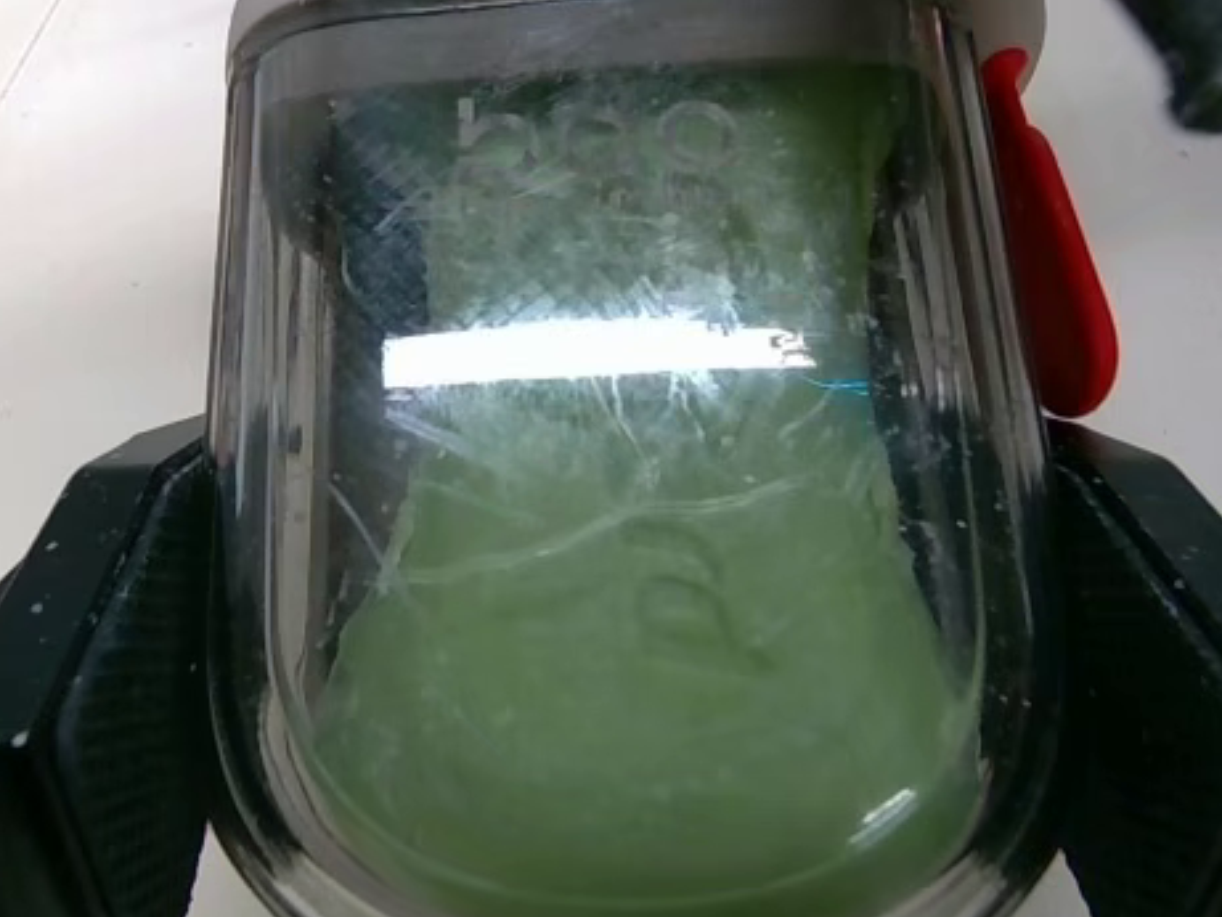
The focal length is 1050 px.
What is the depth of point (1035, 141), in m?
0.088
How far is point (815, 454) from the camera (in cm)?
7.2
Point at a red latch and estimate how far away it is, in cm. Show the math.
Pixel: (1051, 274)
Edges: (1008, 52), (1089, 414)
Span in pixels = √((1089 - 1008)² + (414 - 52)²) = 371 px
Physical span ≈ 3.2 cm
Distance from the camera = focal length × physical span / span in pixels = 1050 × 3.2 / 371 = 9.1 cm
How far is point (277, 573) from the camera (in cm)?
7.4
